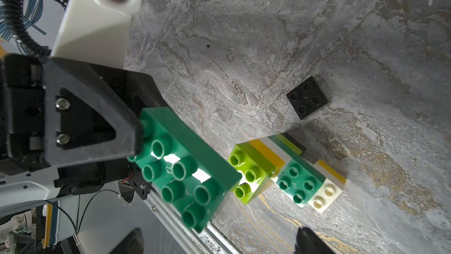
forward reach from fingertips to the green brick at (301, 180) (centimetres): 8
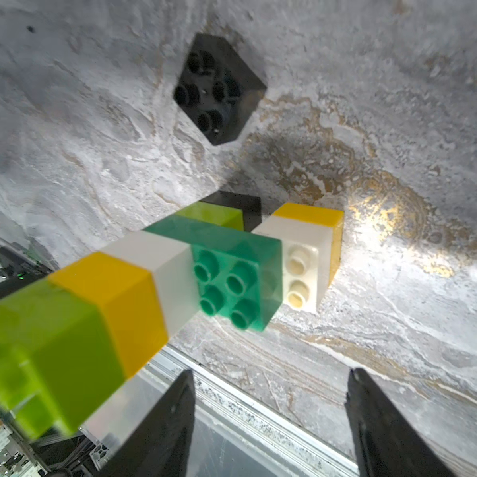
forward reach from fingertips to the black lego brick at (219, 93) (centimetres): 7
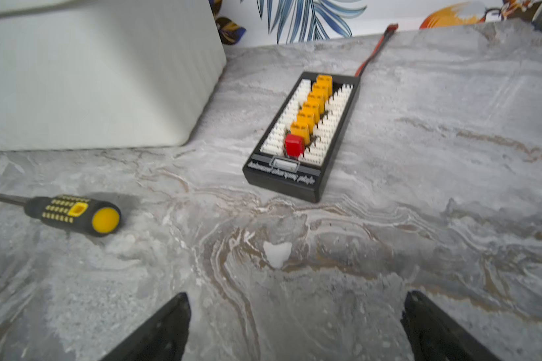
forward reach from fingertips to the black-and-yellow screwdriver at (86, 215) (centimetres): 7
